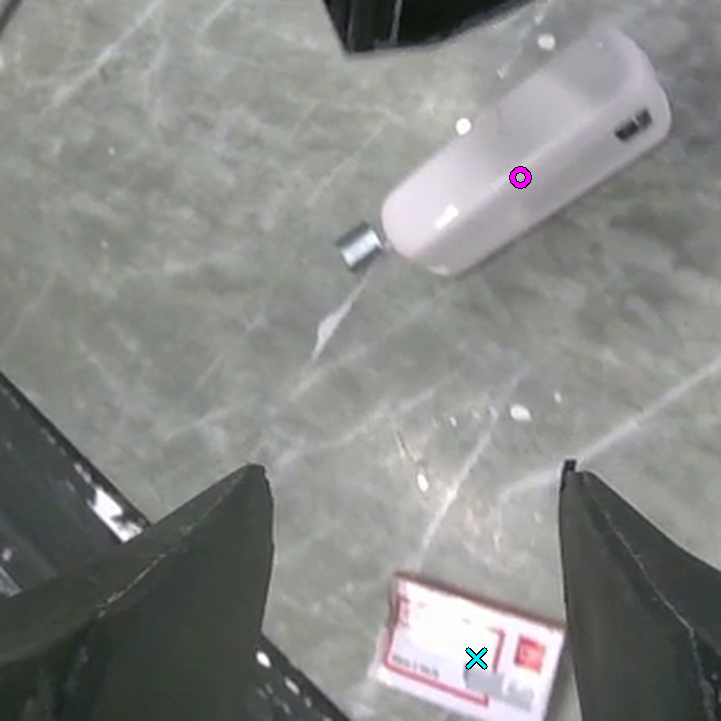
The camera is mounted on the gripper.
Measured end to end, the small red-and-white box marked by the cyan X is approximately 2.6 in.
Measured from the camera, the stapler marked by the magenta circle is 11.6 in away.
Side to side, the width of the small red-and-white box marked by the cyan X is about 1.6 in.
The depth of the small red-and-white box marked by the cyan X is 12.4 in.
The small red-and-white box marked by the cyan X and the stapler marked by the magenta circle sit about 6.5 in from each other.
